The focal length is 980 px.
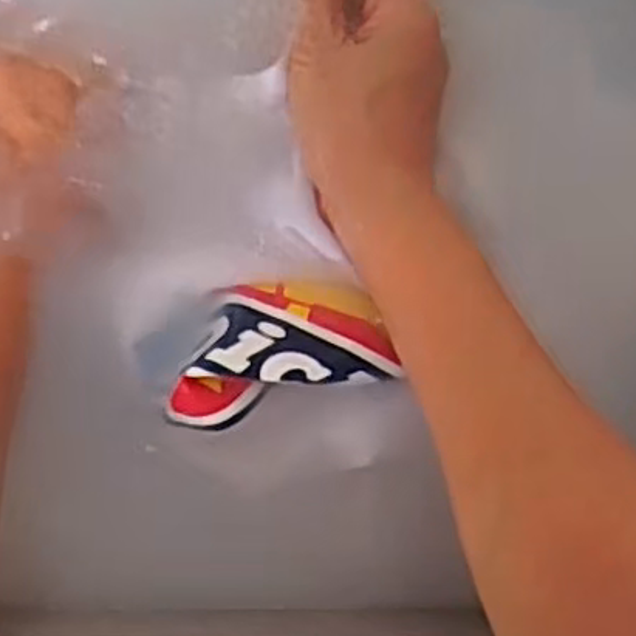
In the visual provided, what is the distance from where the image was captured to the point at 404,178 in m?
0.378

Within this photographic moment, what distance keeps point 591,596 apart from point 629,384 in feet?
0.381

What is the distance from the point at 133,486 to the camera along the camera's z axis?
1.334 feet

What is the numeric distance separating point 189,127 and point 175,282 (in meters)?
0.061

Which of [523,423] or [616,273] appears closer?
[523,423]

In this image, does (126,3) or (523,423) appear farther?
(126,3)

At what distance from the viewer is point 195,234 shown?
41.7 centimetres

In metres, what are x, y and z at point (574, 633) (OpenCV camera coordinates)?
(0.080, 0.098, 0.290)

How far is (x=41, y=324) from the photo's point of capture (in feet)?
1.336

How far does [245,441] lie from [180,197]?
101mm

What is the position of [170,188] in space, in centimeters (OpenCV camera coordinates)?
(-5.6, -5.0, 41.9)

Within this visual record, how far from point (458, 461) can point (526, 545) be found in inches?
1.79

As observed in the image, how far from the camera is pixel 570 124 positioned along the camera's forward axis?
1.349 feet

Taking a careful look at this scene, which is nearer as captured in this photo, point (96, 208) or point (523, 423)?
point (523, 423)

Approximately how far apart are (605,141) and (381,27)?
0.329 feet

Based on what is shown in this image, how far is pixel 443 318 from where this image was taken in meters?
0.359

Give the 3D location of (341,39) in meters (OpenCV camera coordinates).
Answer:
(0.012, -0.107, 0.409)

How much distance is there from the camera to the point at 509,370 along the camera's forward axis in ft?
1.104

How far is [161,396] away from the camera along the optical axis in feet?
1.347

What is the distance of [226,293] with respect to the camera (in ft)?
1.356

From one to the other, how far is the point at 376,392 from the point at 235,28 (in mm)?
154
